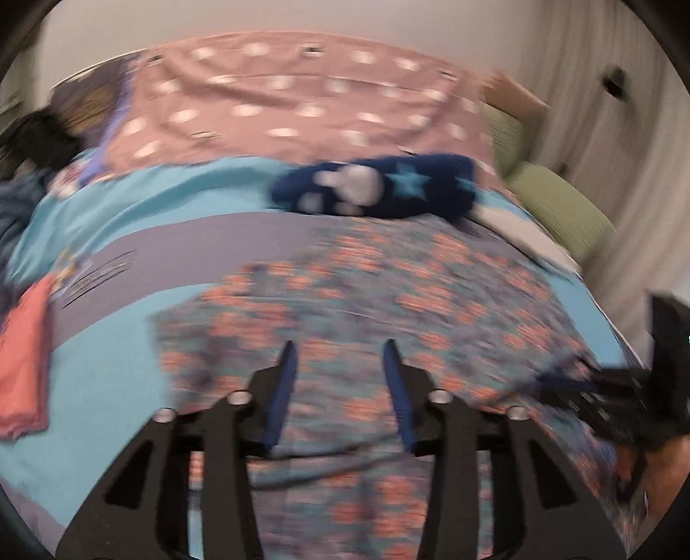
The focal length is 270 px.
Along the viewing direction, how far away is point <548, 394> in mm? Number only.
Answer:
161
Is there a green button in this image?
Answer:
No
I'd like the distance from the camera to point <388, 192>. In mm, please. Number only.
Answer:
379
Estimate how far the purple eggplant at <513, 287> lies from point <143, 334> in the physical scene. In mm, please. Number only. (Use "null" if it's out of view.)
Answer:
null
